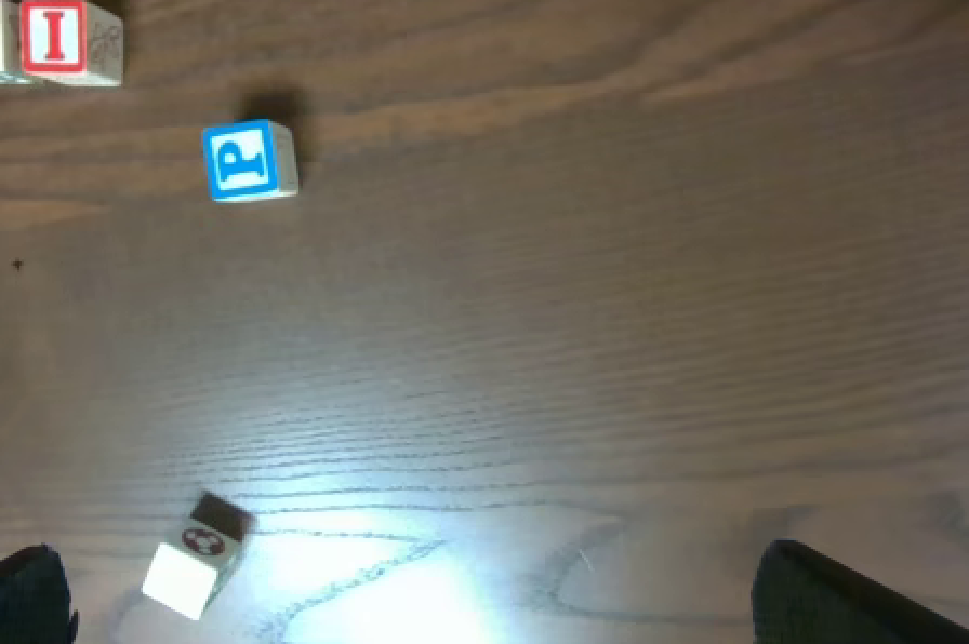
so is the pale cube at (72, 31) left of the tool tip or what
Yes
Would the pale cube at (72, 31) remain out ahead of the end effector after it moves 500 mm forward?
No
